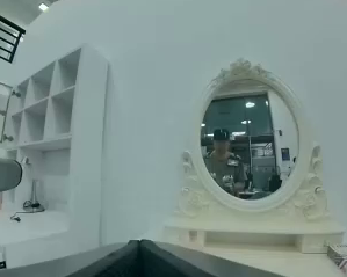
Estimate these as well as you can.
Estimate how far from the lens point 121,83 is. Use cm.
111.7
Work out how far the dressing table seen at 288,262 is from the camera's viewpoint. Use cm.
48.5
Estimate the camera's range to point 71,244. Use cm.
71.8
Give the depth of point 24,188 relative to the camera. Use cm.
103.2
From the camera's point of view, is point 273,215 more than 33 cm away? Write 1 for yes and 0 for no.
1
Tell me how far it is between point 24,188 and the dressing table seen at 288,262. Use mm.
1657
